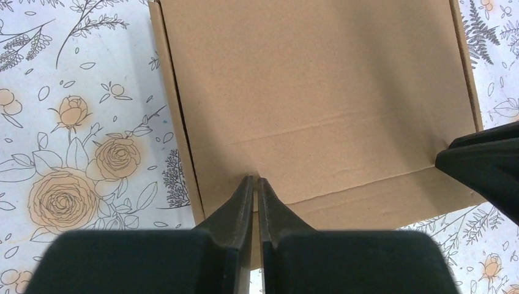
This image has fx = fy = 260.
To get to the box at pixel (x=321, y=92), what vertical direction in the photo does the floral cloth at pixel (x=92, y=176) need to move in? up
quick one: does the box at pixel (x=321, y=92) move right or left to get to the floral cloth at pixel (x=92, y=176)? left
